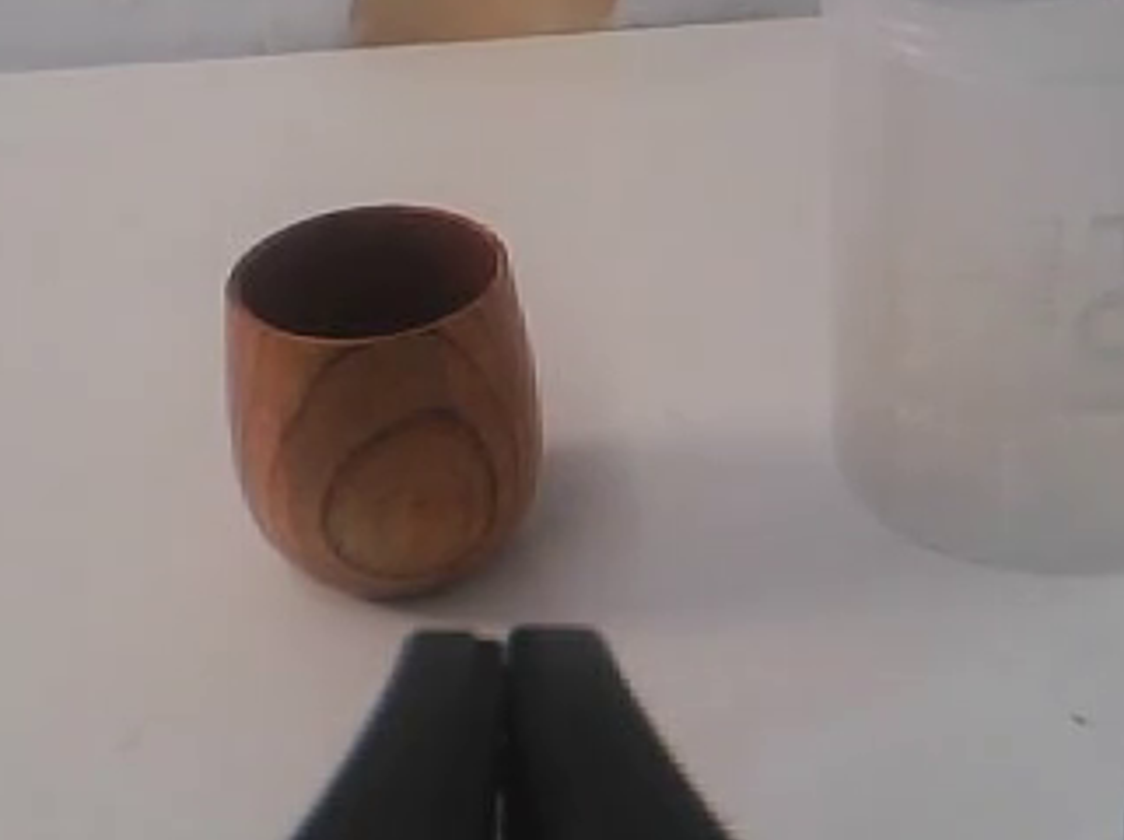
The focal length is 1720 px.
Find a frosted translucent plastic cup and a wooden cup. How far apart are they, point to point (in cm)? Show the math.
Frosted translucent plastic cup: pixel (1059, 222), depth: about 35.9 cm
Wooden cup: pixel (379, 397), depth: about 37.3 cm
Gap across the image: about 14.7 cm
Depth gap = 37.3 - 35.9 = 1.4 cm
Distance = sqrt(gap across the image^2 + depth gap^2) = sqrt(14.7^2 + 1.4^2) = 14.8 cm
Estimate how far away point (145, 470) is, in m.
0.462
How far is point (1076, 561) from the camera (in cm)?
40.2
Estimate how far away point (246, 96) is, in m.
0.684
